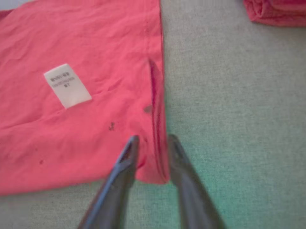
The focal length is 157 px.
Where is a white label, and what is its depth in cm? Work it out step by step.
Position in the image: (67, 85)
Edges: (55, 68), (78, 103)
Span in pixels = sqrt((78 - 55)^2 + (103 - 68)^2) = 42 px
Physical span ≈ 3.2 cm
Distance from the camera = focal length * physical span / span in pixels = 157 * 3.2 / 42 = 12.0 cm
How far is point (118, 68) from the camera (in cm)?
14.6
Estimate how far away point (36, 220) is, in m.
0.14
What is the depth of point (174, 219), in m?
0.12
